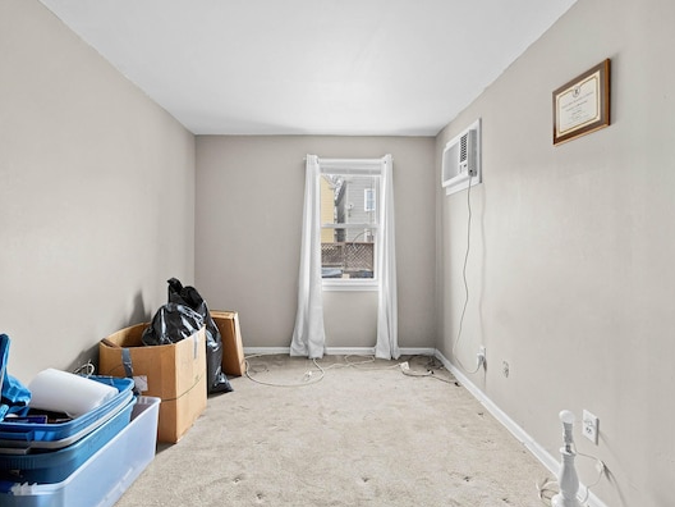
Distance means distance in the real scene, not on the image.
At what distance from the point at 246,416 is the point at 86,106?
221 centimetres

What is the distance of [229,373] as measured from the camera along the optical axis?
145 inches

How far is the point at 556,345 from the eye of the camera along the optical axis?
7.19 ft

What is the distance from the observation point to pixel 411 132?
169 inches

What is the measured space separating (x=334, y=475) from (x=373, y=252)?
2.76 meters

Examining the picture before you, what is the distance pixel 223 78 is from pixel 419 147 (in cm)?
233

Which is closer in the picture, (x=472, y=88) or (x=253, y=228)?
(x=472, y=88)

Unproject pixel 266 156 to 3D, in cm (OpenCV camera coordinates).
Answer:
(-77, -104, 437)

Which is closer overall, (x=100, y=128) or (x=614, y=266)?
(x=614, y=266)

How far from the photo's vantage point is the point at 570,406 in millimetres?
2065

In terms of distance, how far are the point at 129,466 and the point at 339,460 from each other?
1073 mm

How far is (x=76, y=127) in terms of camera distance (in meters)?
2.25

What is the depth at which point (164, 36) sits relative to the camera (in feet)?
7.49

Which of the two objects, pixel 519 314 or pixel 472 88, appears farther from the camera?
pixel 472 88

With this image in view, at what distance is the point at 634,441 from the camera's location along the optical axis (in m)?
1.67

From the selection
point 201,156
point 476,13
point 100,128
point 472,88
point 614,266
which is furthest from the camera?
point 201,156

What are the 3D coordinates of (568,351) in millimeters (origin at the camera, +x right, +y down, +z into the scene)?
(1155, 491, 2093)

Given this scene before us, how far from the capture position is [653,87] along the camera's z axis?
158 centimetres

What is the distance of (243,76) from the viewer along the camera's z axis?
2822mm

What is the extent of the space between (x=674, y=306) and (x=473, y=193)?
2.00 m

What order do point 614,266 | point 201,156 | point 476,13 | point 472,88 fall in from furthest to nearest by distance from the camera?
1. point 201,156
2. point 472,88
3. point 476,13
4. point 614,266

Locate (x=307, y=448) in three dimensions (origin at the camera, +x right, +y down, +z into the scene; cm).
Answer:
(-18, 114, 238)

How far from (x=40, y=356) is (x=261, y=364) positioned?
87.9 inches
